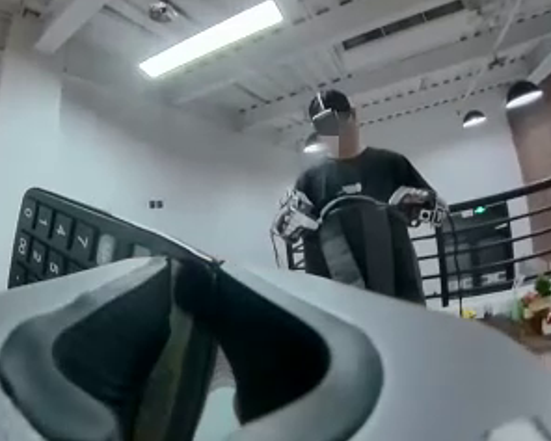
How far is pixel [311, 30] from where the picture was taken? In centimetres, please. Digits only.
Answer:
239.1
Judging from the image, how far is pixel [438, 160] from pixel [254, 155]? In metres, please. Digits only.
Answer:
3.476
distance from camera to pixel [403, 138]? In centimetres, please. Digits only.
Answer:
536.9
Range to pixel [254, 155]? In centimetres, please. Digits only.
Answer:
504.9
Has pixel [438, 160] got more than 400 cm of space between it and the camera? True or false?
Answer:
True.
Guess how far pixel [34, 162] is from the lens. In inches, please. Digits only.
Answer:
62.3
